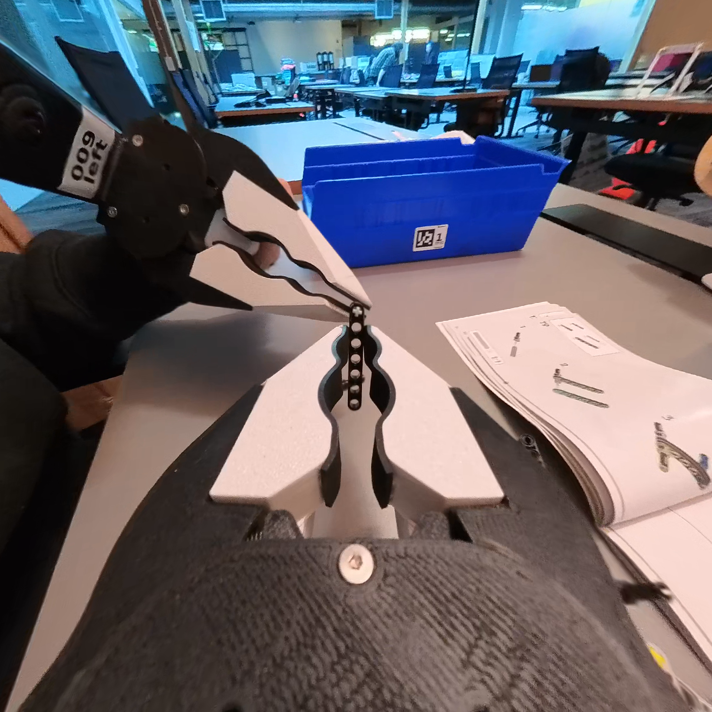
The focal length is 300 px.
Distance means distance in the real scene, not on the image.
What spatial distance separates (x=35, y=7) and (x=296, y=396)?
617.3 centimetres

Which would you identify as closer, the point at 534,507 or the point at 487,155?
the point at 534,507

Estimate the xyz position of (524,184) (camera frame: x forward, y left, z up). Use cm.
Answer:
(33.3, -18.8, 19.2)

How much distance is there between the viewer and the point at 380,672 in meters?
0.039

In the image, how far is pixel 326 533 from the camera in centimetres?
16.0

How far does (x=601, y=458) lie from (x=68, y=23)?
651.3 cm

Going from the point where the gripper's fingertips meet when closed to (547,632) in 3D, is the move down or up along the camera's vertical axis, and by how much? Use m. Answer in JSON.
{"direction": "down", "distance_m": 0.054}

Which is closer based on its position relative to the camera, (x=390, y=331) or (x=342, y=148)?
(x=390, y=331)

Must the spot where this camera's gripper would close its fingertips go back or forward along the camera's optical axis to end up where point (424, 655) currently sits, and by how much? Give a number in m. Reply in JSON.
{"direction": "back", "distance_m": 0.112}

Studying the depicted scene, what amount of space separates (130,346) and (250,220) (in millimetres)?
210

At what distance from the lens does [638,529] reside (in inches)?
6.05

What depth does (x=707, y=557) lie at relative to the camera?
0.144 meters

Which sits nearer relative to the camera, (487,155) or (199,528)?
(199,528)

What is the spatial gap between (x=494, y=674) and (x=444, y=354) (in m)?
0.233

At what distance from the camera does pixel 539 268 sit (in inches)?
14.35

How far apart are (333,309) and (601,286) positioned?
0.331 metres

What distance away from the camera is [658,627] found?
0.129 meters

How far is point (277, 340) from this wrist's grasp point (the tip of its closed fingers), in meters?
0.147

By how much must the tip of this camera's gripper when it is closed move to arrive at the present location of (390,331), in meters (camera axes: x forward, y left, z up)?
(0.133, -0.033, 0.009)

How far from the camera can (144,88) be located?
431.5 cm

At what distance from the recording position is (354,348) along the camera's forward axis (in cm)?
14.0

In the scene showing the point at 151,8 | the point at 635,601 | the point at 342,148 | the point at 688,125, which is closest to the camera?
the point at 635,601

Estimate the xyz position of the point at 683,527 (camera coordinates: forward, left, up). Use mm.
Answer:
(153, -167, -88)

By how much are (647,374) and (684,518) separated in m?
0.102

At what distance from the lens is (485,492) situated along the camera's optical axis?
0.064 m

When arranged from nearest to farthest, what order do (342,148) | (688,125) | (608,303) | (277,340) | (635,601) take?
(635,601) → (277,340) → (608,303) → (342,148) → (688,125)

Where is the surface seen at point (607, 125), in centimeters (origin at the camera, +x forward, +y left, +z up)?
(152.7, -128.8, 117.8)
